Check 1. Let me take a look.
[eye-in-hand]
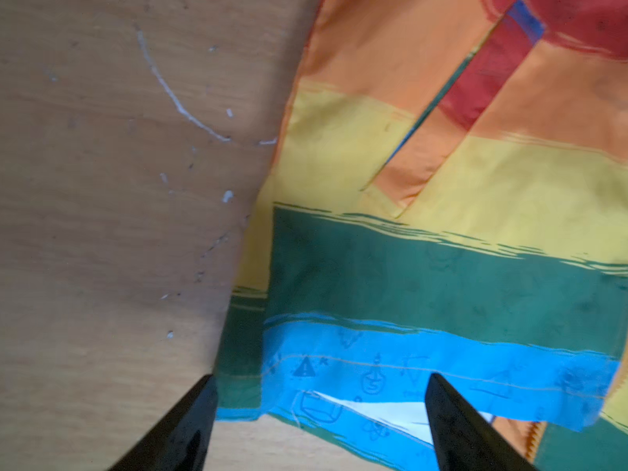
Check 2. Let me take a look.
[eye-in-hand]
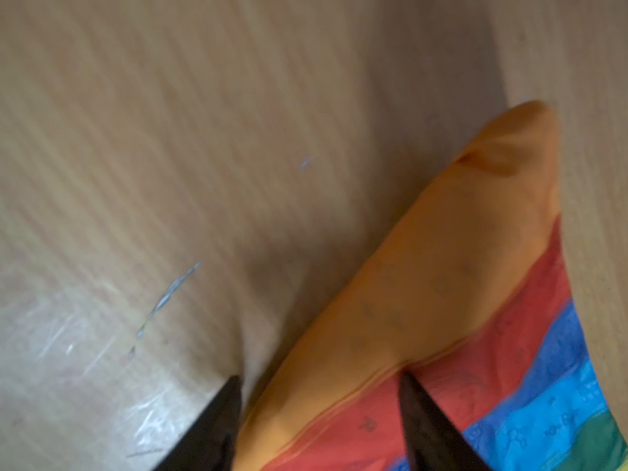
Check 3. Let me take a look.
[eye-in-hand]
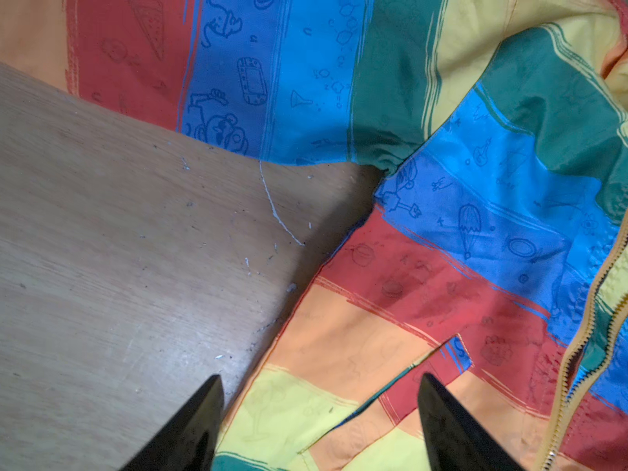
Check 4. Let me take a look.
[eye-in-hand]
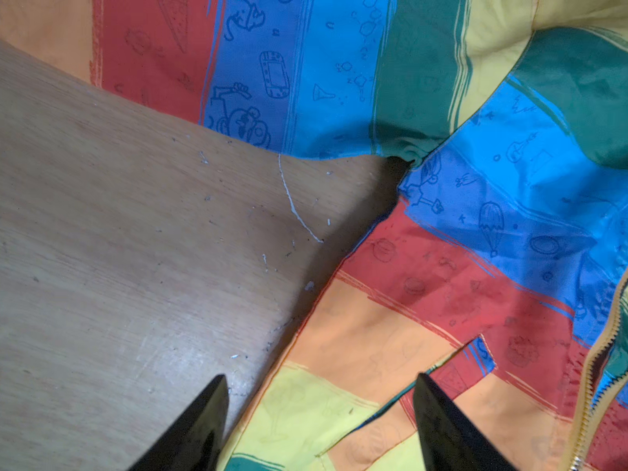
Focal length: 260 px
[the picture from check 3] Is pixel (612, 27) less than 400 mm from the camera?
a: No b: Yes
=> b
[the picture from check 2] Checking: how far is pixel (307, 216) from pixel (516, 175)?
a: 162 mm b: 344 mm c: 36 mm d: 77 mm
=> d
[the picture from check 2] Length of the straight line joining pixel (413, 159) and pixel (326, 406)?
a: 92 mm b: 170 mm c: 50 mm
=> a
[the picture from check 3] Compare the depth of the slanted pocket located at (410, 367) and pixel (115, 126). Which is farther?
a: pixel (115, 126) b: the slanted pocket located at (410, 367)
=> b
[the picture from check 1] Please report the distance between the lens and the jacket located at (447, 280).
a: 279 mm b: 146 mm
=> b
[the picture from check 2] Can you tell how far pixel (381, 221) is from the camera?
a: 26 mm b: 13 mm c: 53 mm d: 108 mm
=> d
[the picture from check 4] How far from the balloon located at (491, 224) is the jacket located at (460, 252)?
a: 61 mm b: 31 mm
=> b
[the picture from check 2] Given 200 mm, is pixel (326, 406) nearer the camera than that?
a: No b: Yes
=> b
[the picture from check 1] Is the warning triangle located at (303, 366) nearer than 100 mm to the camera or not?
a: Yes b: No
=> b
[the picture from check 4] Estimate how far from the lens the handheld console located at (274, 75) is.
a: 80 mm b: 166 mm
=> b
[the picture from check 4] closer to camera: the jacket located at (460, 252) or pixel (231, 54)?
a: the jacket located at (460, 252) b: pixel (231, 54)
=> b
